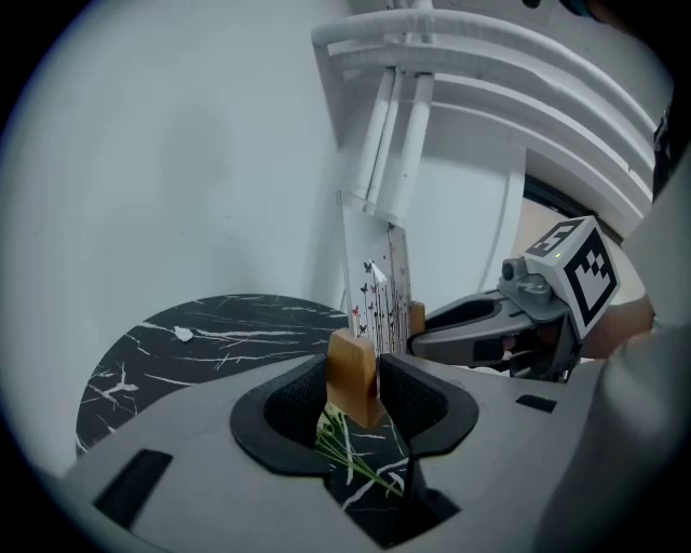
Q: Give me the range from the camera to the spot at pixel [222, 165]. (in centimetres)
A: About 39.3 centimetres.
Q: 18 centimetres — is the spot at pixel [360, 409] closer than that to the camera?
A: yes
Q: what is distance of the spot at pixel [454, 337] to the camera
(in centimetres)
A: The spot at pixel [454, 337] sits about 10.6 centimetres away.
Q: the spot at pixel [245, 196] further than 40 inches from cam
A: no
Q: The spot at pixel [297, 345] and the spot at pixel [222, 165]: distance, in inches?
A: roughly 24.0 inches
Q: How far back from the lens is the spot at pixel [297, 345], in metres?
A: Close to 0.409 metres.
